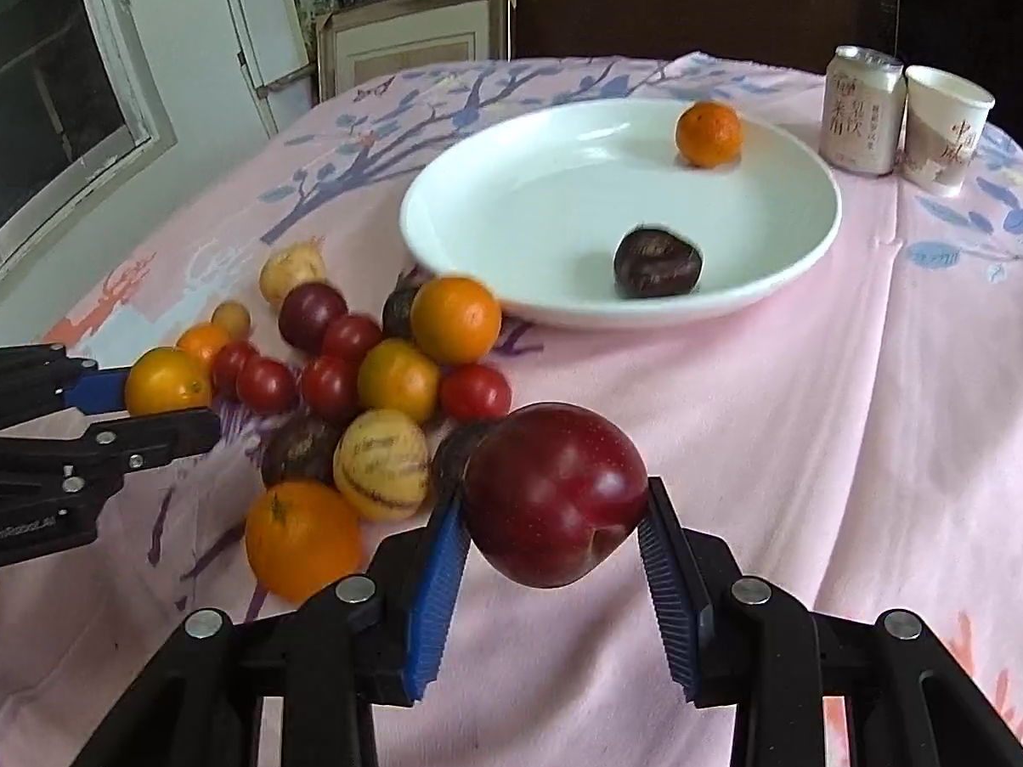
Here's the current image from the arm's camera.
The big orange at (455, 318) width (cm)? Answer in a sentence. The width across the big orange at (455, 318) works out to 3.6 cm.
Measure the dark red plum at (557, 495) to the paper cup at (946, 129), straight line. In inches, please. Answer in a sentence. The vector from the dark red plum at (557, 495) to the paper cup at (946, 129) has a length of 14.4 in.
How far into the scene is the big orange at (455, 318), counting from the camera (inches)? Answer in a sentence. The range from the camera to the big orange at (455, 318) is 7.6 in.
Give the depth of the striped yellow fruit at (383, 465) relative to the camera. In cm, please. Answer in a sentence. The camera sees the striped yellow fruit at (383, 465) at a depth of 17.2 cm.
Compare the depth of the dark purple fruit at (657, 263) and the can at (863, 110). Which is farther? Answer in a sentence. Of the dark purple fruit at (657, 263) and the can at (863, 110), the one with the larger depth is the can.
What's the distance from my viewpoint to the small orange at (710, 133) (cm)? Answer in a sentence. In camera coordinates, the small orange at (710, 133) has a depth of 31.0 cm.
